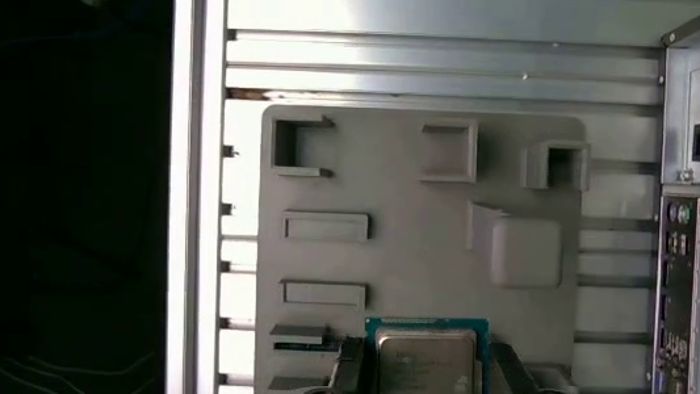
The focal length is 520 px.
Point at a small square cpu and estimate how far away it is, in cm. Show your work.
Position in the image: (431, 360)
Edges: (376, 377), (481, 378)
Span in pixels = sqrt((481 - 376)^2 + (378 - 377)^2) = 105 px
True span: about 3.2 cm
Distance from the camera = focal length * true span / span in pixels = 520 * 3.2 / 105 = 15.8 cm
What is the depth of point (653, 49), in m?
0.35
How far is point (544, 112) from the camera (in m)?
0.36
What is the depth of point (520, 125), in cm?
35.0
